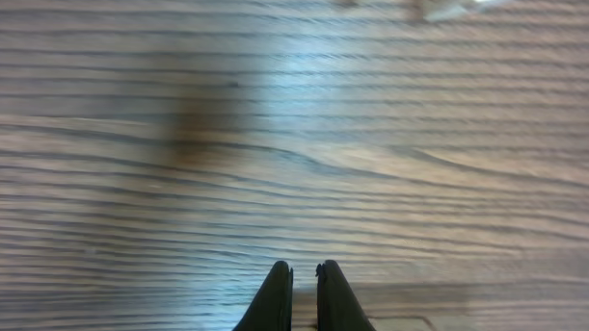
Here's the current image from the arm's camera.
For this image, is the camera closer to the point at column 280, row 22 or not, when compared with the point at column 500, row 160? Reply YES or NO.

YES.

Of the point at column 471, row 230 and the point at column 249, row 21, which is a longer way from the camera?

The point at column 471, row 230.

From the camera, how far is the point at column 42, row 128? (Unit: centimeters)

12.1 centimeters.

the depth at the point at column 548, row 217? (Unit: centimeters)

17.8 centimeters.

How far into the scene is the point at column 553, row 208, counting from the camera? (Unit: centimeters)

17.8 centimeters.

If you stretched a string from the point at column 553, row 208 straight to the point at column 500, row 160, how long would it be? (Unit: centimeters)

5.1 centimeters.

